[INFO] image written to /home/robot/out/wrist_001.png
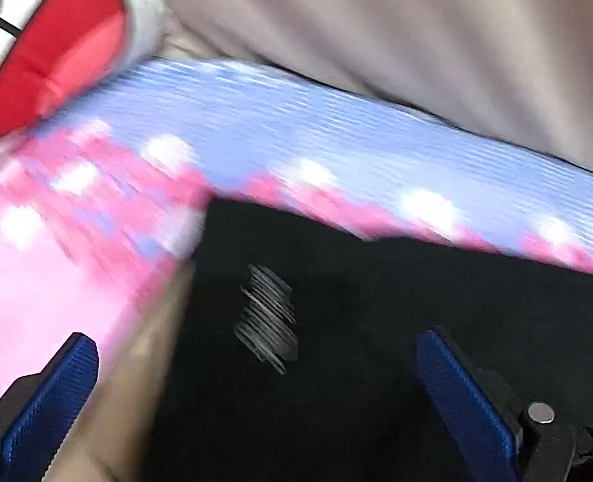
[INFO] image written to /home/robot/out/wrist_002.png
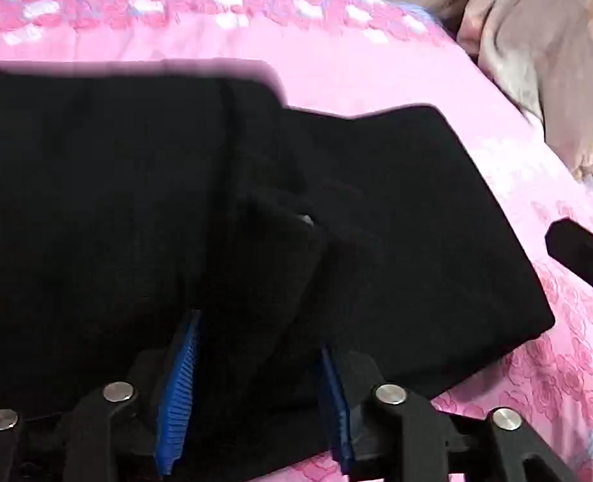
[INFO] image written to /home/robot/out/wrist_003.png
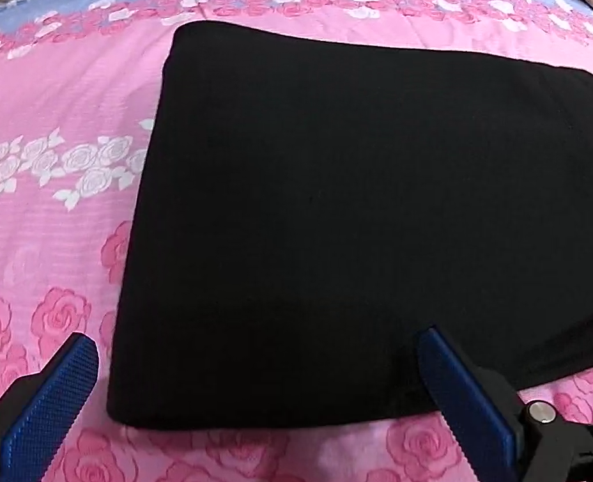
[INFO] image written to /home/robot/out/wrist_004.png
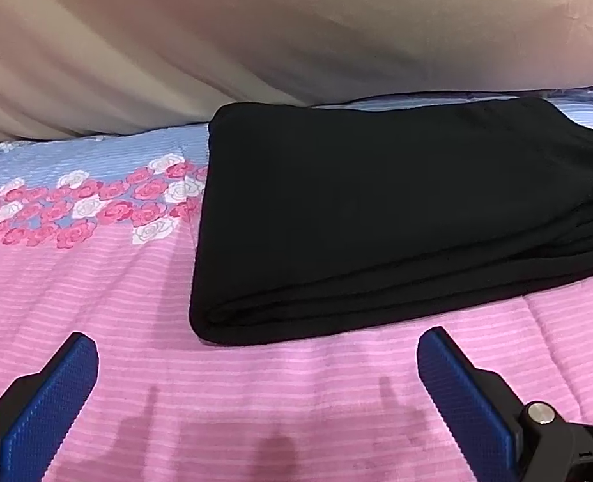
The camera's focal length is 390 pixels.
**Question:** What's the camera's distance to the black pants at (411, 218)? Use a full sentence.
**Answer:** The distance from the camera to the black pants at (411, 218) is 186 mm.

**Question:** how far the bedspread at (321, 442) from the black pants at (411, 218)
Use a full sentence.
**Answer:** The 3D distance between the bedspread at (321, 442) and the black pants at (411, 218) comes to 110 mm.

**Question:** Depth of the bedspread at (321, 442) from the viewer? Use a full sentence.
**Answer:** As far as I can tell, the bedspread at (321, 442) is 145 mm from the camera.

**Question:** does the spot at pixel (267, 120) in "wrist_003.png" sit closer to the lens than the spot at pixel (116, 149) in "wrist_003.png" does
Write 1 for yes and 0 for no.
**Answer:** 1

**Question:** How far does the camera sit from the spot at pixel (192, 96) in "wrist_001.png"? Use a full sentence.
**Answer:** In camera coordinates, the spot at pixel (192, 96) in "wrist_001.png" has a depth of 308 mm.

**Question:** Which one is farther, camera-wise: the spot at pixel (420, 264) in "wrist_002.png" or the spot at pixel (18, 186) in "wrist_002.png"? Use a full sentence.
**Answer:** In terms of distance to the camera, between the spot at pixel (420, 264) in "wrist_002.png" and the spot at pixel (18, 186) in "wrist_002.png" the larger belongs to the spot at pixel (420, 264) in "wrist_002.png".

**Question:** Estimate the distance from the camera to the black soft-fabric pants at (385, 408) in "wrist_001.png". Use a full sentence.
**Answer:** The depth of the black soft-fabric pants at (385, 408) in "wrist_001.png" is 156 mm.

